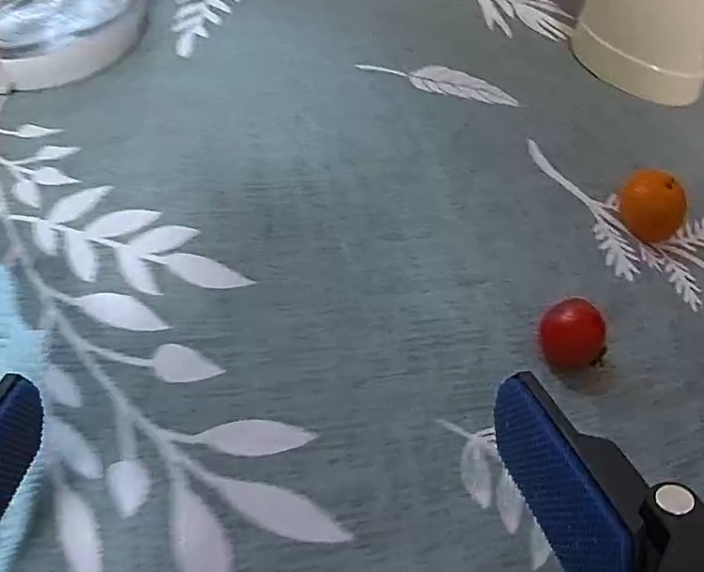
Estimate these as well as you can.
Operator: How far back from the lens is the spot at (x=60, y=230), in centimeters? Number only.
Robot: 26.3
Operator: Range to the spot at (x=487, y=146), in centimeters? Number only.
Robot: 32.9
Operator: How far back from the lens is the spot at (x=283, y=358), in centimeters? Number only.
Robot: 23.0
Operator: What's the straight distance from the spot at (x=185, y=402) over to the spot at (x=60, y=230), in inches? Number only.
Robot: 4.8
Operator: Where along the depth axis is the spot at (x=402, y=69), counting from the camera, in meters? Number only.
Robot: 0.383
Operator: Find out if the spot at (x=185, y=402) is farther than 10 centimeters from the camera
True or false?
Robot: True.
